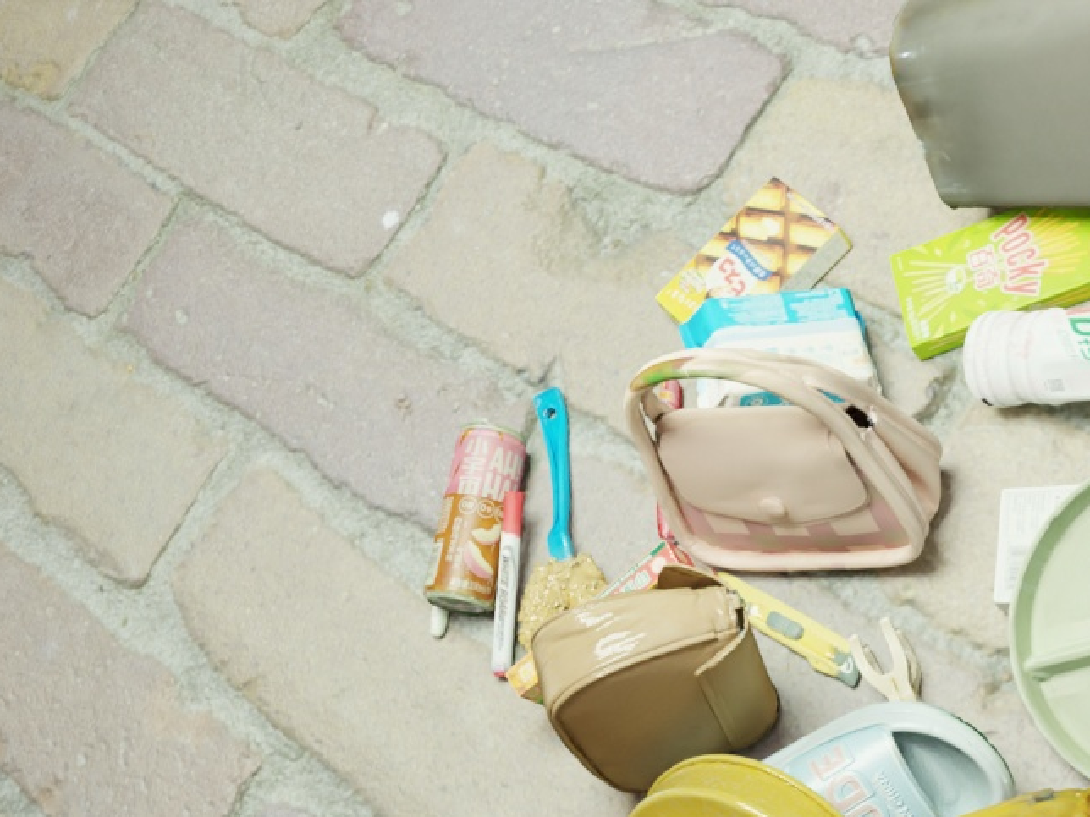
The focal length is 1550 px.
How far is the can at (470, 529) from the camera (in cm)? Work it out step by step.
Edges: (497, 426), (457, 612)
Real span across the line of sight ~ 15.2 cm
Span in pixels = sqrt((497 - 457)**2 + (612 - 426)**2) = 190 px
Depth = focal length * real span / span in pixels = 1550 * 15.2 / 190 = 124.0 cm
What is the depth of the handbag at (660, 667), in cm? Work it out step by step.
Edges: (520, 694), (740, 598)
Real span across the line of sight ~ 16.2 cm
Span in pixels = sqrt((740 - 520)**2 + (694 - 598)**2) = 240 px
Depth = focal length * real span / span in pixels = 1550 * 16.2 / 240 = 104.6 cm
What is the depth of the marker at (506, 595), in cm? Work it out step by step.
Edges: (515, 491), (500, 679)
Real span across the line of sight ~ 14.8 cm
Span in pixels = sqrt((515 - 500)**2 + (679 - 491)**2) = 189 px
Depth = focal length * real span / span in pixels = 1550 * 14.8 / 189 = 121.4 cm
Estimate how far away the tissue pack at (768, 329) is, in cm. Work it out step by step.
Edges: (687, 385), (876, 363)
Real span across the line of sight ~ 14.1 cm
Span in pixels = sqrt((876 - 687)**2 + (385 - 363)**2) = 190 px
Depth = focal length * real span / span in pixels = 1550 * 14.1 / 190 = 115.0 cm
